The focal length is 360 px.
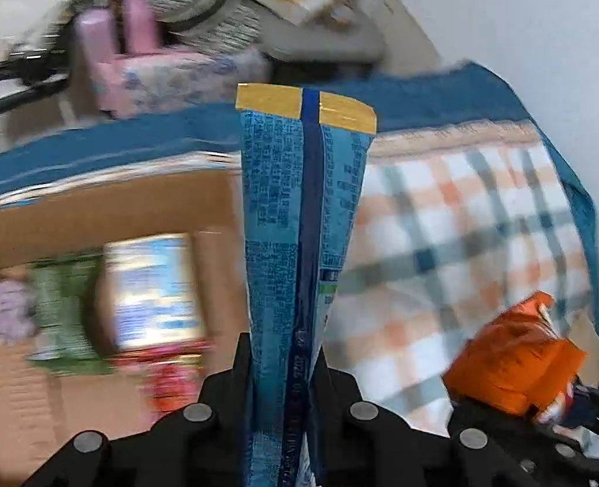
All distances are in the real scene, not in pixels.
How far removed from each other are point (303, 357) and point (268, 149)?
0.056m

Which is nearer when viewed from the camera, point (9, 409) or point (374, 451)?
point (374, 451)

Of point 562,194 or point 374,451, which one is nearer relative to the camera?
point 374,451

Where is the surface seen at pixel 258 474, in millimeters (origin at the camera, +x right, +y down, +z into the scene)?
(-12, 76, 100)

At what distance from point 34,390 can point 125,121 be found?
310 mm

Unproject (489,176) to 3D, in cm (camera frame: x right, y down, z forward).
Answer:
(26.6, -9.4, 44.4)

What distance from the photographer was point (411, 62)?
36.06 inches

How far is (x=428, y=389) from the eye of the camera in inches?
13.87

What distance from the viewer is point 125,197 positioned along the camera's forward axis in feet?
0.827

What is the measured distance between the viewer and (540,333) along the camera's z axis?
156mm

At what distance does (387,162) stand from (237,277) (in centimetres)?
23.4

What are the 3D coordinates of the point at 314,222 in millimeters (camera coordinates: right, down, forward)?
(4, -5, 92)

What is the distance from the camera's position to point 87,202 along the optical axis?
23.8 cm

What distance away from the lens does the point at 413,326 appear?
0.369m

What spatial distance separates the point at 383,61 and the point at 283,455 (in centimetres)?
116.8

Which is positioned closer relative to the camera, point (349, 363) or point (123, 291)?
point (123, 291)

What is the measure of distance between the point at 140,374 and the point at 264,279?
0.742 ft

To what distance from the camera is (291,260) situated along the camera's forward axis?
0.092 meters

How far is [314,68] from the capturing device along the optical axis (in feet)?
3.188

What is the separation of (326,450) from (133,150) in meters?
0.366

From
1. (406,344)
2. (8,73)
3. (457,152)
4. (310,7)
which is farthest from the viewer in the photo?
(310,7)

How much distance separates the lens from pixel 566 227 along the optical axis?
472 millimetres

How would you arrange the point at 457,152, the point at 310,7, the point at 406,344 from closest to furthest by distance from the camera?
1. the point at 406,344
2. the point at 457,152
3. the point at 310,7
